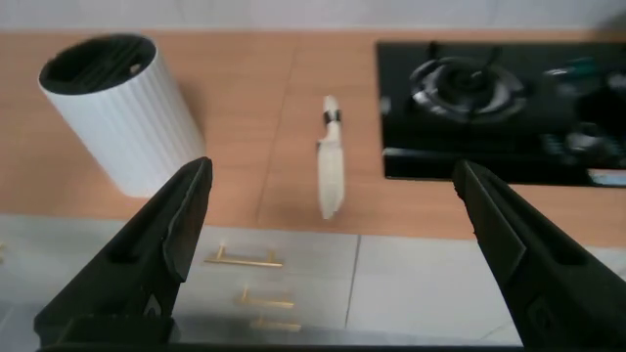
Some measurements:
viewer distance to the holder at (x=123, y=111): 38.9 cm
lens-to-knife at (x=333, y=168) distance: 48.5 cm
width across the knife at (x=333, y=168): 4.2 cm
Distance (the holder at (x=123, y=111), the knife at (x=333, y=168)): 29.0 cm
